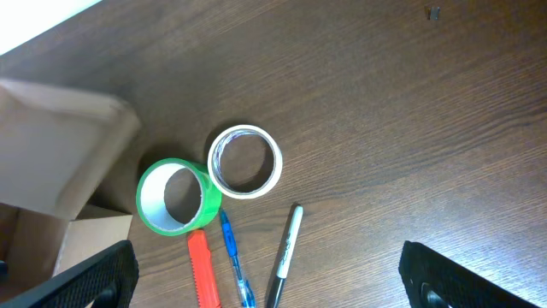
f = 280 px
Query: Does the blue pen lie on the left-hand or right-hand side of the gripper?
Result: left
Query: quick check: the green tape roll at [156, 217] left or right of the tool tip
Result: left
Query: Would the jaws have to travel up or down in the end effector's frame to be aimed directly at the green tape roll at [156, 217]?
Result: down
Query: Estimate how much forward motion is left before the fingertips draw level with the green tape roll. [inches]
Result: approximately 8.0 inches
